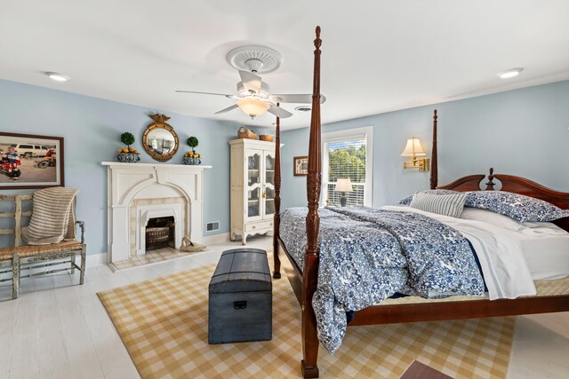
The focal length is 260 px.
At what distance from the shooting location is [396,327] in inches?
93.2

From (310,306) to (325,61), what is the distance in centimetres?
212

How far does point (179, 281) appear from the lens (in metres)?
3.24

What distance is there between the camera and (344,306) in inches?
64.6

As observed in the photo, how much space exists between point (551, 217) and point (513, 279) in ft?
3.00

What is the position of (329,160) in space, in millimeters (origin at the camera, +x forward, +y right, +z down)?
(5266, 899, -588)

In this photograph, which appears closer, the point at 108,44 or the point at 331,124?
the point at 108,44

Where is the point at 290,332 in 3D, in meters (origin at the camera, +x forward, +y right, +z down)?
(2.25, 0.05, 1.23)

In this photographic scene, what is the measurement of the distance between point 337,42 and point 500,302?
2346 mm

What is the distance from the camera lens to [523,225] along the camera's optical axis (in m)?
2.22

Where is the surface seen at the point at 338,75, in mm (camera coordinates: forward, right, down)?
(2775, 568, -1211)

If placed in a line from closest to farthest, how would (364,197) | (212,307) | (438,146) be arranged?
1. (212,307)
2. (438,146)
3. (364,197)

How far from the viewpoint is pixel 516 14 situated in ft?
5.75

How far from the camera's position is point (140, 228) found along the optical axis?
415 cm

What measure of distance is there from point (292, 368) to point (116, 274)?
9.04 ft

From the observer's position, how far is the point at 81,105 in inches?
140

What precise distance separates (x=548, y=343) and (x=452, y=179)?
2039mm

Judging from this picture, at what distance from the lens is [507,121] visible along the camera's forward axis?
3156mm

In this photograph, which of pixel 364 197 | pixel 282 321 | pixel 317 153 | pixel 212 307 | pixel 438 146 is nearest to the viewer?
pixel 317 153

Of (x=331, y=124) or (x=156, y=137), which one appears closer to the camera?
(x=156, y=137)

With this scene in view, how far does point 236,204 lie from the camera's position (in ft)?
16.7

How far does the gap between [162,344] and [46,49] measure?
2.67m

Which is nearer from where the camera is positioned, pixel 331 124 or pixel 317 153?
pixel 317 153
